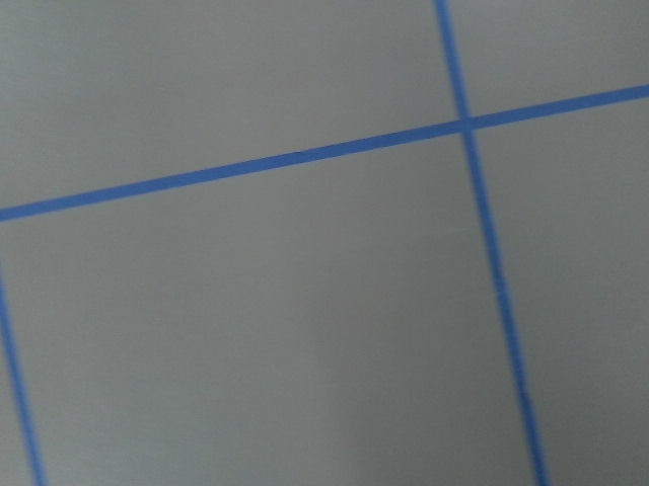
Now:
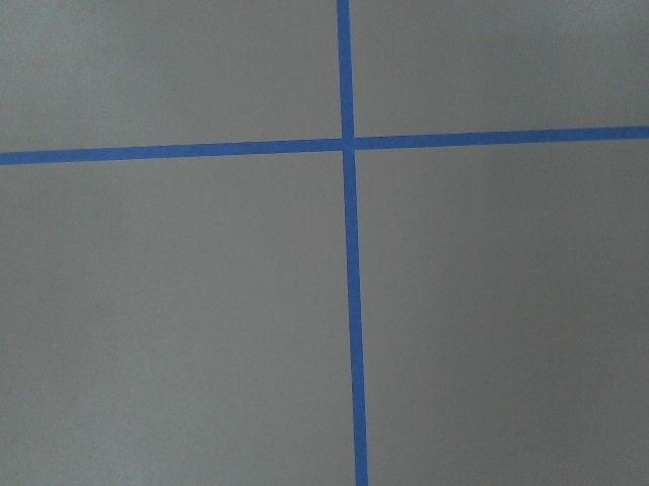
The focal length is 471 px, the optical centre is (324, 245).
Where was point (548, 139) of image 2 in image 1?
[181, 183]
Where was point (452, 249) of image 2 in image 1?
[106, 303]
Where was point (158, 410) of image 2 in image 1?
out of view
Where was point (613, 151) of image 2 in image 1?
[246, 185]
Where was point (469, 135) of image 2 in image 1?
[105, 191]
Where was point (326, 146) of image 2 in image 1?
out of view
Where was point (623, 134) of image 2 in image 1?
[253, 167]
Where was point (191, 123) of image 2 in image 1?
out of view
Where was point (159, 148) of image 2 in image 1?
out of view
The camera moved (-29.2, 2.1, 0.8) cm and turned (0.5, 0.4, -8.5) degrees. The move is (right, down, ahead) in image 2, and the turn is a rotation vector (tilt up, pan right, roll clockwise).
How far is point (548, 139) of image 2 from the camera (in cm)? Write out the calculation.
Same point in image 1: (181, 183)
Lens distortion: small
Corrected for the turn = (181, 183) rotated by (-0.5, -0.4, 8.5) degrees = (188, 166)
Disparity in x = 188 - 548 = -360 px
Pixels from centre = 188 - 324 = -136 px
Depth = (focal length × move right - pixels from centre × move ahead) / disparity = (471 × (-29.2) - (-136) × 0.8) / (-360) = (-13753.2 - (-108.8)) / (-360) = -13644.4 / (-360) = 37.9 cm
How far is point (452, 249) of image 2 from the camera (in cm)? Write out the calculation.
Same point in image 1: (106, 303)
Lens distortion: small
Corrected for the turn = (106, 303) rotated by (-0.5, -0.4, 8.5) degrees = (95, 274)
Disparity in x = 95 - 452 = -357 px
Pixels from centre = 95 - 324 = -229 px
Depth = (focal length × move right - pixels from centre × move ahead) / disparity = (471 × (-29.2) - (-229) × 0.8) / (-357) = (-13753.2 - (-183.2)) / (-357) = -13570 / (-357) = 38.0 cm
